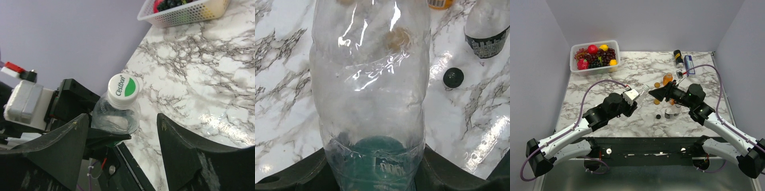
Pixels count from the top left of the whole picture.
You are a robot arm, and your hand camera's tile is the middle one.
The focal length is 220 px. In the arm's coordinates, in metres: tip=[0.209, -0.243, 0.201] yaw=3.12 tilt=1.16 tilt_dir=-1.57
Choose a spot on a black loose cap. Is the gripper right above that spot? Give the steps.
Black loose cap: at (452, 76)
Going straight down, the gripper lands at: (391, 158)
Gap right in the image ~ 0.094 m
Gap up in the image ~ 0.118 m
Image right, in the arm's axes = (cos(yaw), sin(yaw)) = (cos(3.12), sin(3.12)) = (-1.000, 0.022)
Image up, in the arm's axes = (-sin(yaw), cos(yaw)) = (-0.022, -1.000)
Move = gap right * image right + gap up * image up = 0.094 * (-1.000, 0.022) + 0.118 * (-0.022, -1.000) = (-0.097, -0.116) m
Goal = tip + move = (0.209, -0.243) + (-0.097, -0.116) = (0.112, -0.359) m
Length of the move = sqrt((-0.097)**2 + (-0.116)**2) = 0.151 m
Lined up (within 0.02 m)? 0.151 >= 0.02, so no
